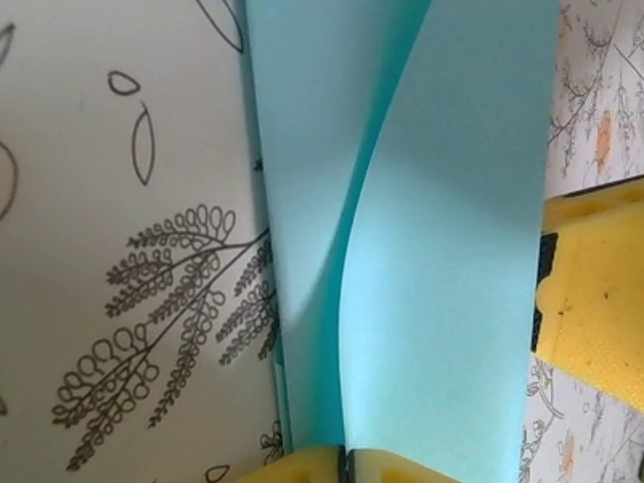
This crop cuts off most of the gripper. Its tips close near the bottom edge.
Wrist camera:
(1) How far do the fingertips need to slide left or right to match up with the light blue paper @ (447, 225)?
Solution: 1.6 cm right
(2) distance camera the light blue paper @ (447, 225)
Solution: Roughly 9.9 cm
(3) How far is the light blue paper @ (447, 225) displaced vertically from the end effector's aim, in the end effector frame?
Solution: 3.2 cm up
